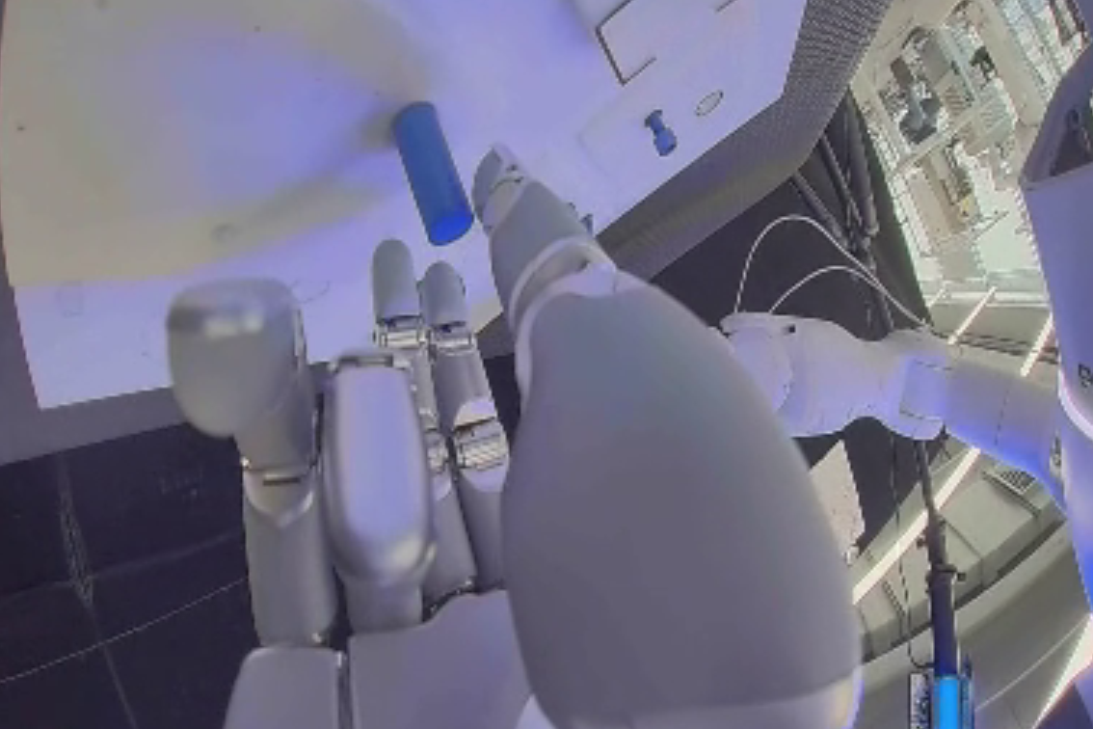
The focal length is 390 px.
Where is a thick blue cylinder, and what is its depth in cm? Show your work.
Pixel: (435, 183)
Opposite edges: (410, 108), (454, 239)
Span in pixels = √((454 − 410)² + (239 − 108)²) = 138 px
Actual span ≈ 4.3 cm
Depth = focal length × actual span / span in pixels = 390 × 4.3 / 138 = 12.2 cm
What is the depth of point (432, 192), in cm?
11.4
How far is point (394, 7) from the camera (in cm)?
9.3
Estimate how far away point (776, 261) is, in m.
0.702
